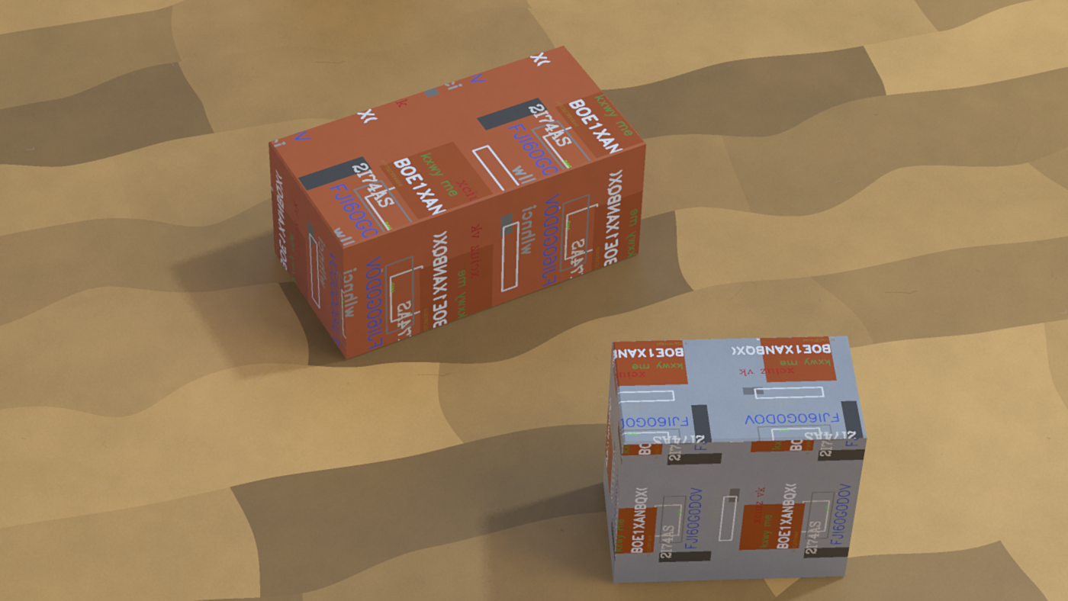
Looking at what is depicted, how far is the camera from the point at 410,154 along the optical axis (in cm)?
113.4

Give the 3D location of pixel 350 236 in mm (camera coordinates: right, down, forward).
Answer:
(-72, -25, 1099)

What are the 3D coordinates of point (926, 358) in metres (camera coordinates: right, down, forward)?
(0.162, 0.024, 1.149)

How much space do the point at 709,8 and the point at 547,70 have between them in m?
0.160

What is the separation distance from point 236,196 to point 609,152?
175 millimetres

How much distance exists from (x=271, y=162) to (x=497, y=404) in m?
0.137

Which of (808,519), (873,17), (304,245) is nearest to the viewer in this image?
(808,519)

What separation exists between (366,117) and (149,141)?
130mm

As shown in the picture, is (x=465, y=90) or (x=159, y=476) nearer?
(x=159, y=476)

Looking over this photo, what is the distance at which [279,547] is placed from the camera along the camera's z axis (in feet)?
3.506

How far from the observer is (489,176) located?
1126 mm

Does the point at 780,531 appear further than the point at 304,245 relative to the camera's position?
No

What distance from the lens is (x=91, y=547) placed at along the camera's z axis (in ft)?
3.499

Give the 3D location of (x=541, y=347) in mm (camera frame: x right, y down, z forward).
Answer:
(3, 19, 1148)

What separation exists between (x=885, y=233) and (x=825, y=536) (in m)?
0.198

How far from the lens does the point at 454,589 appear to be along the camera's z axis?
41.58 inches

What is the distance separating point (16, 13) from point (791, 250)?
381mm

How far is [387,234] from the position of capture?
3.616 ft

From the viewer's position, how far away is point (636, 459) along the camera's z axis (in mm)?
1010

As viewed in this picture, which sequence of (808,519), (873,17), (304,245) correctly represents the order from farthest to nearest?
(873,17), (304,245), (808,519)

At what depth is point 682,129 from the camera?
1246mm

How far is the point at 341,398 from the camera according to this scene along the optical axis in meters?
1.125

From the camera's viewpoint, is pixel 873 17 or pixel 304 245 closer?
pixel 304 245
